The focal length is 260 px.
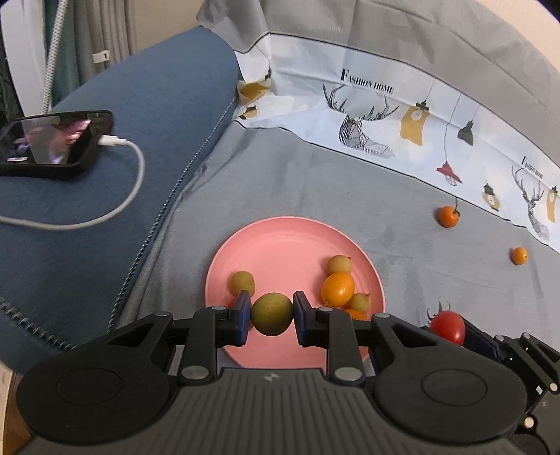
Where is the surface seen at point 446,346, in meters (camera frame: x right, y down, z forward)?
(0.055, 0.035, 0.064)

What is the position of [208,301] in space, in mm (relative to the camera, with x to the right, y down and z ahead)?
(-65, 67, 248)

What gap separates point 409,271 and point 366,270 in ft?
0.280

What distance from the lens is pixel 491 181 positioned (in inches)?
19.26

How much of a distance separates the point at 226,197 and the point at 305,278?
0.148 m

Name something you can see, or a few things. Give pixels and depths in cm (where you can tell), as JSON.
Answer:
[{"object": "grey sofa cover", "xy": [315, 182], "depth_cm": 40.2}, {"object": "stemmed tangerine", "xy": [448, 216], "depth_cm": 38.0}, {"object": "kumquat", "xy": [338, 289], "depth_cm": 26.9}, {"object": "pink plate", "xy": [280, 238], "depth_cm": 31.9}, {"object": "greenish-yellow round fruit", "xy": [272, 314], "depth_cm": 12.5}, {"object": "phone", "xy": [53, 140]}]

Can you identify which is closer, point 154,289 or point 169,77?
point 154,289

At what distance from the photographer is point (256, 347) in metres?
0.245

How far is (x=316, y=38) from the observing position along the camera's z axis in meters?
0.431

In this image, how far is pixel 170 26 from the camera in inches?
23.64

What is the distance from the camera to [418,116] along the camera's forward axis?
502mm

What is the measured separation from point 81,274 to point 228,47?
1.520 feet

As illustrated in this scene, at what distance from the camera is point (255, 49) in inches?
16.54

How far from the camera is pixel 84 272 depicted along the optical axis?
6.40 inches

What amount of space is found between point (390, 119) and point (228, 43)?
0.393 m

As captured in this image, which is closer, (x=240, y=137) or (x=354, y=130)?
(x=240, y=137)

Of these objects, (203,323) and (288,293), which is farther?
(288,293)

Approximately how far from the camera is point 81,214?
0.516 feet
